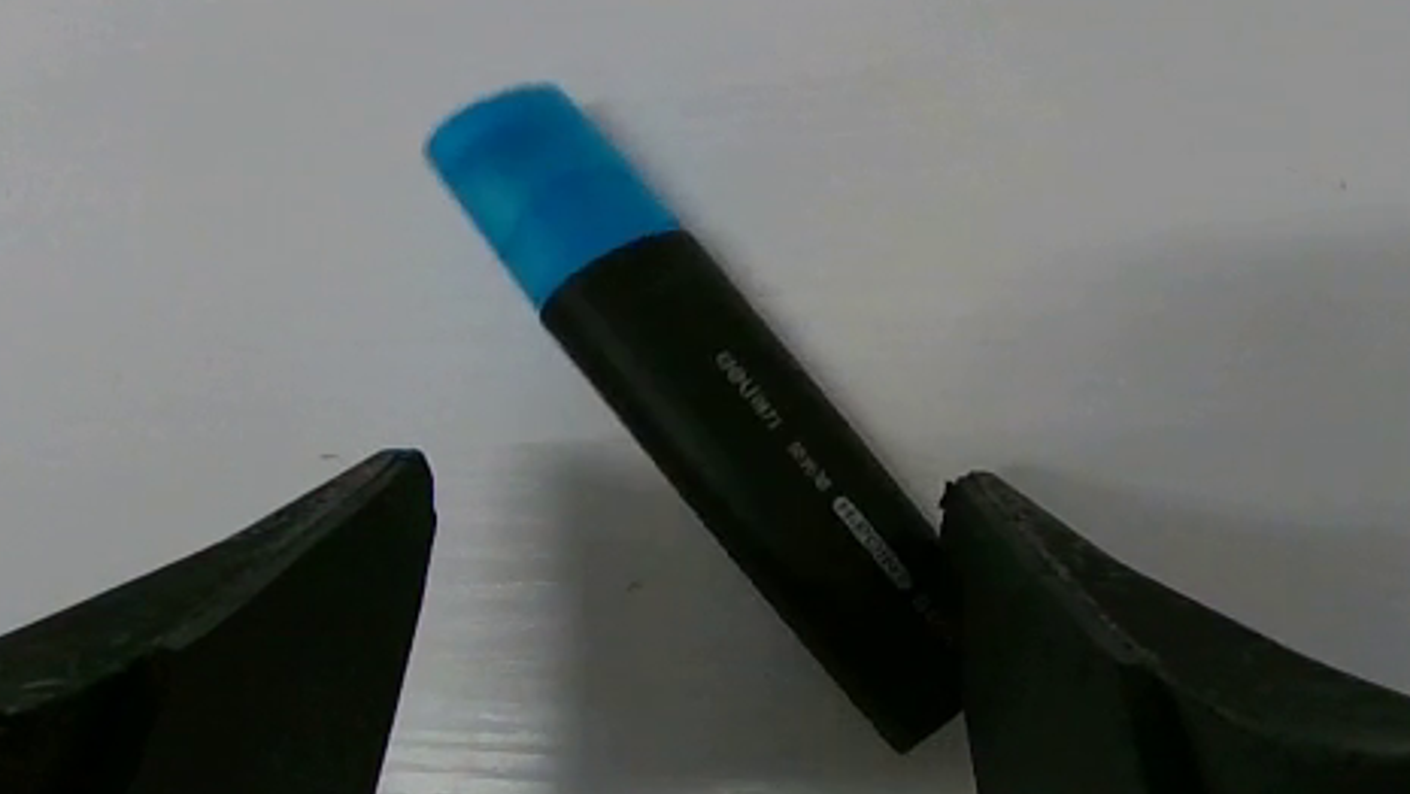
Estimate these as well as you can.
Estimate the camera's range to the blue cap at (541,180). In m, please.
0.170 m

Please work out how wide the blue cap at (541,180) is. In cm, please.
2.3 cm

